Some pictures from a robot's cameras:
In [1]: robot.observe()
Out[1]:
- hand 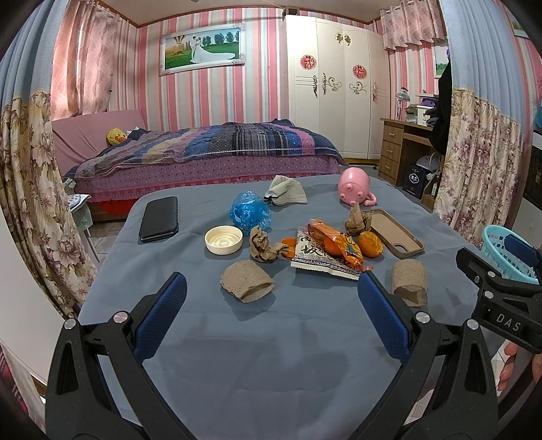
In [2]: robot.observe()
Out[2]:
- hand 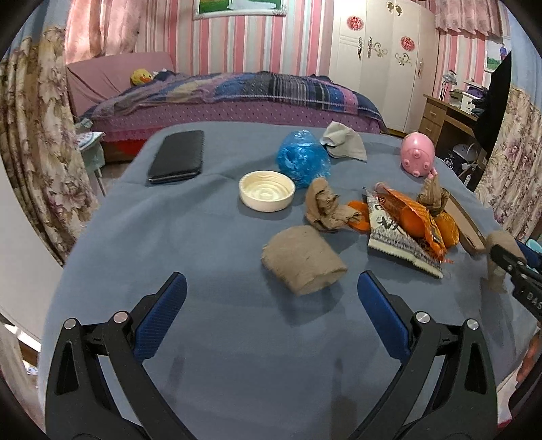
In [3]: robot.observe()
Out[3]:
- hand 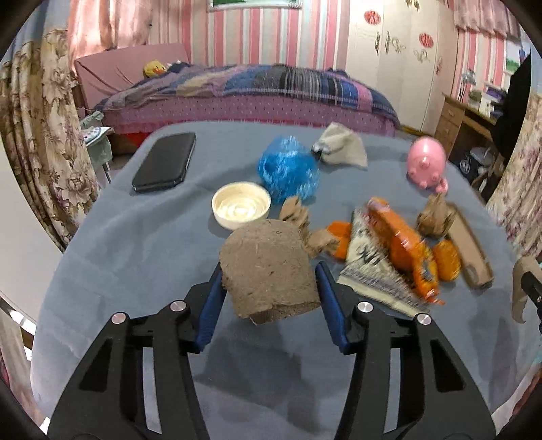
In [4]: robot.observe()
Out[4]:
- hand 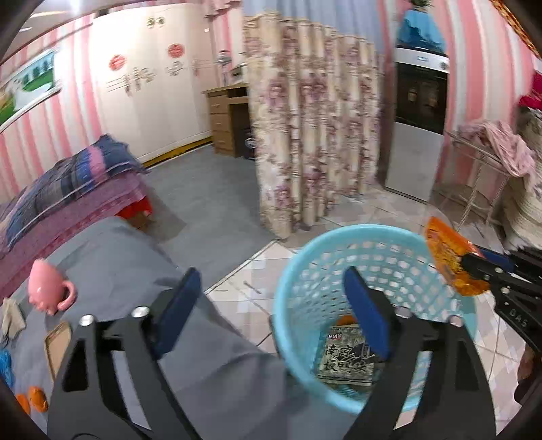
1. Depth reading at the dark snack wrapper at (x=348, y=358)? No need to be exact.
Approx. 27 cm.
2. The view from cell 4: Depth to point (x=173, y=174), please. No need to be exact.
Approx. 188 cm.
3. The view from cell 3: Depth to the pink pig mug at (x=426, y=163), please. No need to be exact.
Approx. 26 cm.
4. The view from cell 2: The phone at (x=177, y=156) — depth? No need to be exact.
Approx. 29 cm.
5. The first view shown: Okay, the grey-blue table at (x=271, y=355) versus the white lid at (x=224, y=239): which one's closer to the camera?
The grey-blue table.
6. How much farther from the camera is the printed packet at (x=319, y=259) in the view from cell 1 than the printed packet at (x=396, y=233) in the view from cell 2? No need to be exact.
9 cm.
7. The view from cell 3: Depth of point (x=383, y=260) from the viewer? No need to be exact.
Approx. 16 cm.
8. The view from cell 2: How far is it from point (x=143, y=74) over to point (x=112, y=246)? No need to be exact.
Approx. 243 cm.
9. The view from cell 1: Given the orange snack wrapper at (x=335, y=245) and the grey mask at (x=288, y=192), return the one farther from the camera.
The grey mask.
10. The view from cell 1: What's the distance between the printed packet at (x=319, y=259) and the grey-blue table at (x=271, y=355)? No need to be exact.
Approx. 14 cm.
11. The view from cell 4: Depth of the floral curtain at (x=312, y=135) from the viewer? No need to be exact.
Approx. 76 cm.
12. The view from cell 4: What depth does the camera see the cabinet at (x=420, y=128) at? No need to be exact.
Approx. 95 cm.
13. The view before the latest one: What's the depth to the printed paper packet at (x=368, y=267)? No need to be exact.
Approx. 15 cm.
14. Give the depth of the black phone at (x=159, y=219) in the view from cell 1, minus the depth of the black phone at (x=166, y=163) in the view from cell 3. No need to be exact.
10 cm.
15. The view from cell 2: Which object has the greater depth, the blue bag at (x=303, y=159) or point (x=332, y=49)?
Point (x=332, y=49).
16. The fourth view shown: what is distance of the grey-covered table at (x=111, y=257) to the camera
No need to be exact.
Approx. 27 cm.
